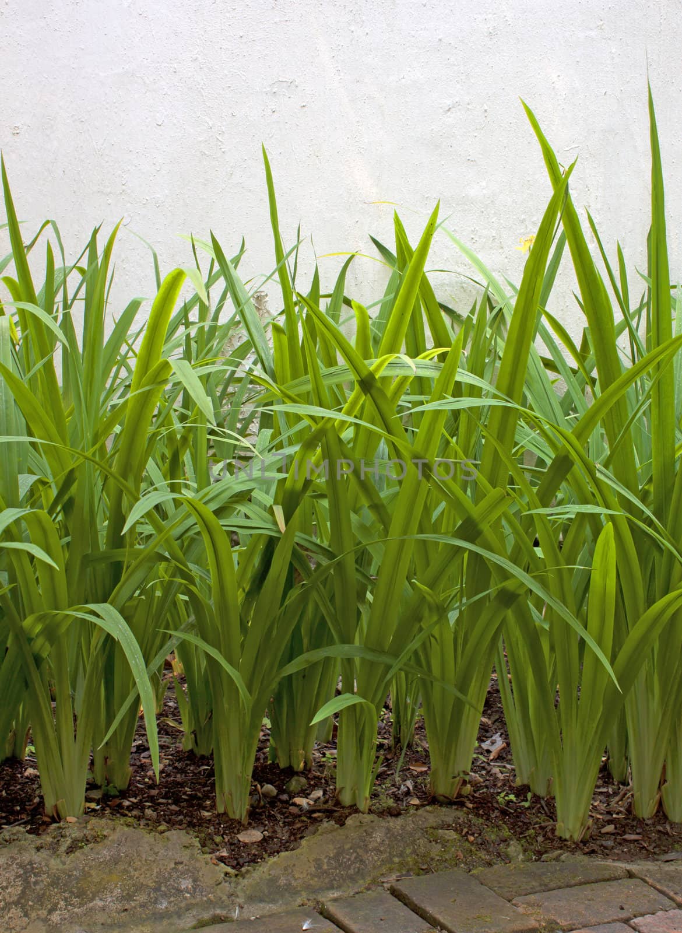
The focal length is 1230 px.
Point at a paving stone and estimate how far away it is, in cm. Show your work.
Location: (547, 875)
Edge pixels: (476, 877), (625, 870)
Span in pixels = sqrt((625 - 476)**2 + (877 - 870)**2) = 149 px
True span ~ 19.5 cm
Depth = focal length * true span / span in pixels = 1230 * 19.5 / 149 = 161.0 cm
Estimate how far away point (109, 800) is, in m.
1.71
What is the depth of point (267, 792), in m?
1.76
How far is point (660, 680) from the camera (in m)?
1.66
